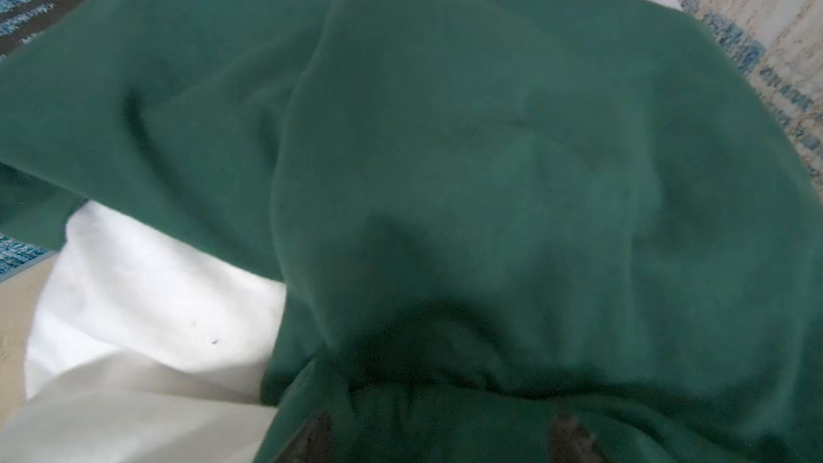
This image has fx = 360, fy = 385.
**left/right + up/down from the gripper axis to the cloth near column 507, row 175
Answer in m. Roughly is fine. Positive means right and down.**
0.02, -0.05

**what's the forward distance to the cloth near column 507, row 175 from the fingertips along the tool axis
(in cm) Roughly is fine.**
5

